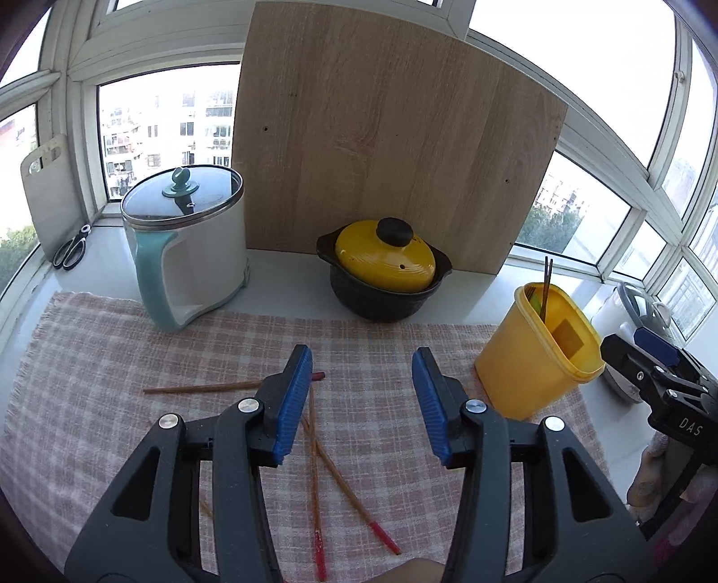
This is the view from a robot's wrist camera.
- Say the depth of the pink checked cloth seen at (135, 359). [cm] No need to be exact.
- Its depth is about 25 cm.
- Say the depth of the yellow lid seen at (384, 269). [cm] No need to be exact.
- Its depth is about 34 cm.
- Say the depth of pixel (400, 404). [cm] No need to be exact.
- Its depth is about 30 cm.
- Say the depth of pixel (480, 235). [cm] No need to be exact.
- Its depth is about 50 cm.
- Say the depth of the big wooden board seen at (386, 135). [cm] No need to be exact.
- Its depth is about 36 cm.
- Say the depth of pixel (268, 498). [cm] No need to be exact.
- Its depth is about 19 cm.
